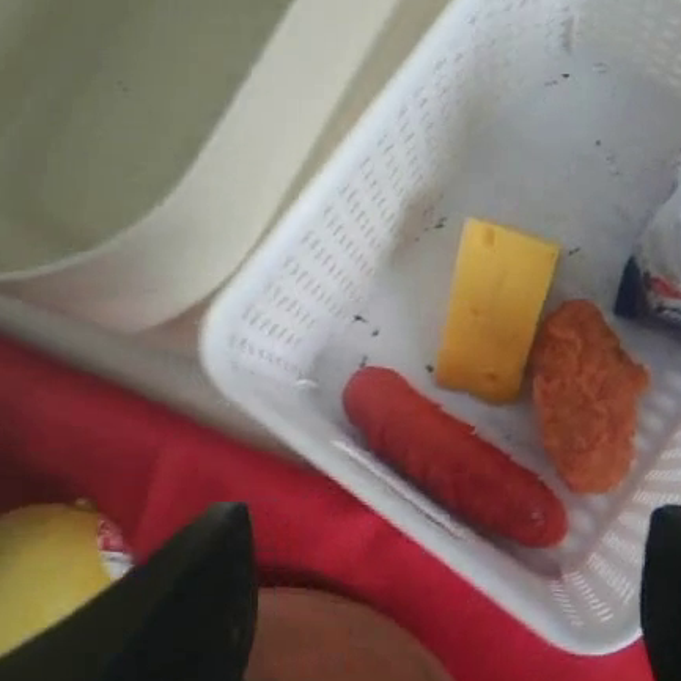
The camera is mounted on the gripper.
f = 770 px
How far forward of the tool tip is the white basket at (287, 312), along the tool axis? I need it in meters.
0.145
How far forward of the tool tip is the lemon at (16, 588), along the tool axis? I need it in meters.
0.105
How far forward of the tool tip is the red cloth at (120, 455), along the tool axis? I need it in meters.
0.163
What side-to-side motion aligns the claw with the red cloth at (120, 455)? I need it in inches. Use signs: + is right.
-4.9
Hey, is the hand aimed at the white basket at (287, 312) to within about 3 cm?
No.
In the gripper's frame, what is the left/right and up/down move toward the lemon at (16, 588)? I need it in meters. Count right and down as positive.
-0.136, 0.085
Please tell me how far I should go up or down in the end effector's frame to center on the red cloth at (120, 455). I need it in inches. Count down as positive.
2.7
